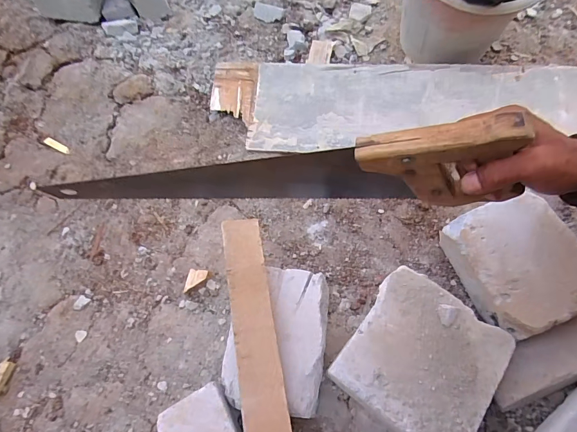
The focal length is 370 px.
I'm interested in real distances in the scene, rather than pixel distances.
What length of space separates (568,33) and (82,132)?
115.4 cm

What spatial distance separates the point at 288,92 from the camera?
768mm

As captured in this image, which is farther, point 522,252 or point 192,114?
point 192,114

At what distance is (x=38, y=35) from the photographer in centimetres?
96.7

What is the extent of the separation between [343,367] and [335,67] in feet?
1.882

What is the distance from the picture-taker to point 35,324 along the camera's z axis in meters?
0.663

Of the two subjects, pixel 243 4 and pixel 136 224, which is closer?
pixel 136 224

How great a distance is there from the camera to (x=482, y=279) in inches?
20.40

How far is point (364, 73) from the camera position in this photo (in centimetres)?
74.0

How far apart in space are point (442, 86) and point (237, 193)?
0.523m

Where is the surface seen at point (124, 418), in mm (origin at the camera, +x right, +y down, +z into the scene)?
(-242, 304, 572)

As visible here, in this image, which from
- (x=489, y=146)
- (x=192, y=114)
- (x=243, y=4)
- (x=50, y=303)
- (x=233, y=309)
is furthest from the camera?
(x=243, y=4)

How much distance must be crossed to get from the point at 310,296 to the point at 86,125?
0.632 m

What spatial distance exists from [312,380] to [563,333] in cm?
37.5

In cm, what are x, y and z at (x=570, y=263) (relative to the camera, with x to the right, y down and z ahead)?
(40.8, 7.0, 49.6)

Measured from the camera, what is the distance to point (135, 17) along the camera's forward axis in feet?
3.291

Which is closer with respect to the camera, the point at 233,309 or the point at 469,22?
the point at 233,309

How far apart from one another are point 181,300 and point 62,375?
0.211 meters

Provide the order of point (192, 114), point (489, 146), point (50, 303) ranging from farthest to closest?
1. point (192, 114)
2. point (50, 303)
3. point (489, 146)

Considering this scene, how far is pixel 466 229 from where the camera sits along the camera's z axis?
0.548 m

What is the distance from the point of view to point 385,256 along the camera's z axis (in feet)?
2.152

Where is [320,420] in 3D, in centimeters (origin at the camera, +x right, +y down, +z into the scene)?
(4.8, 30.1, 53.5)

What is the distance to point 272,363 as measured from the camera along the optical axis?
47.1cm
